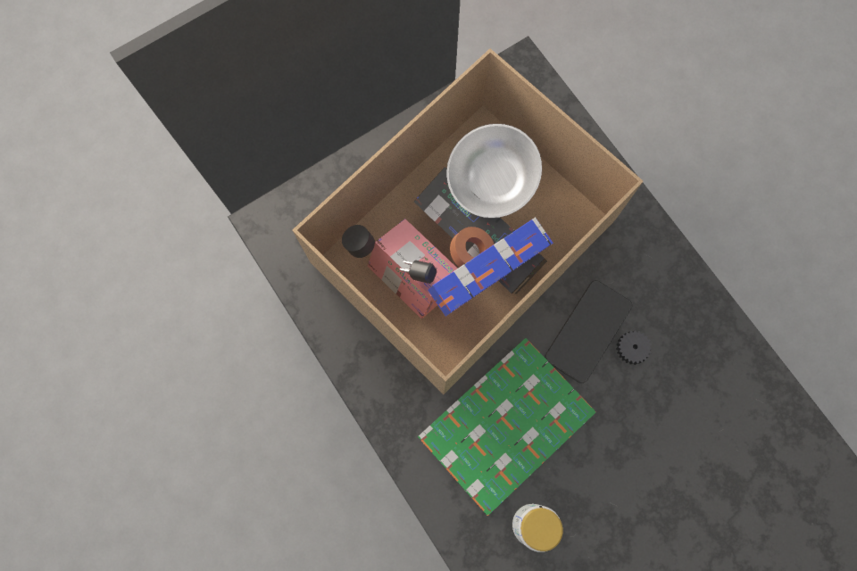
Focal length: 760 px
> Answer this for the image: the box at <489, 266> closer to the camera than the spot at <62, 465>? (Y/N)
Y
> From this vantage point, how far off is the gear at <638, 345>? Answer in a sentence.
The gear at <638, 345> sits 116.8 centimeters from the camera.
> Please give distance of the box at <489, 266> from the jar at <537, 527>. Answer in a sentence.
Between the box at <489, 266> and the jar at <537, 527>, the distance is 36.3 centimeters.
